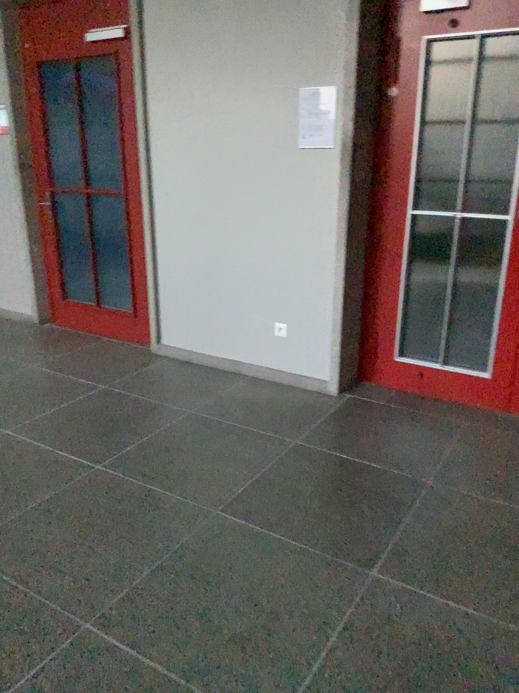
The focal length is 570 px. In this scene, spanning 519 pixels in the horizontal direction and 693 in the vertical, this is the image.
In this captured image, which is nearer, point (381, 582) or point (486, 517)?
point (381, 582)

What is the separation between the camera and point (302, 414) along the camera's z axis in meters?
3.20

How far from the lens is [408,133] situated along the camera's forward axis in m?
3.09

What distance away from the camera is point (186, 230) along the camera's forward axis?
3.76 m

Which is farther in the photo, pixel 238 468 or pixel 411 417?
pixel 411 417

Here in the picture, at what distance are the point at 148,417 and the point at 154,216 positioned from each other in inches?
56.9

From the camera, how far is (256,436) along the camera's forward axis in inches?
116

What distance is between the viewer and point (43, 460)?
8.91 ft

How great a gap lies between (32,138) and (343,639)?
4.10 metres

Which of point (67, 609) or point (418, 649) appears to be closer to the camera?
point (418, 649)

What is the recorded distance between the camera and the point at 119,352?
4129mm

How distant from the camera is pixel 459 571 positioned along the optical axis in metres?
2.00

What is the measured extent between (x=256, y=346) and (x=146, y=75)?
72.2 inches

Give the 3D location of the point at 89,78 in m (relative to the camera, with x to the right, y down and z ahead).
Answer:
(-1.15, -1.77, 3.91)

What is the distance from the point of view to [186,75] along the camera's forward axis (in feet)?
11.3

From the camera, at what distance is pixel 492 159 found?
297cm

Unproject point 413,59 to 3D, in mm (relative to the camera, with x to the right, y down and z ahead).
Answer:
(807, -1451, 2984)

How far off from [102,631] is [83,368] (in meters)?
2.30

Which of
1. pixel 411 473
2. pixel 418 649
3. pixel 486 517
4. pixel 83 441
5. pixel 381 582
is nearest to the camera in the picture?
pixel 418 649

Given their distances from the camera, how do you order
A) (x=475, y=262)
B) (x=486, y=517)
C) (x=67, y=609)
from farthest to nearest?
(x=475, y=262)
(x=486, y=517)
(x=67, y=609)

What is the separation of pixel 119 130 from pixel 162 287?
3.58 ft

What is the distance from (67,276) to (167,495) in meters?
2.70

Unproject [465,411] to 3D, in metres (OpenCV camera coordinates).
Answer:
(1.17, 0.41, 3.24)
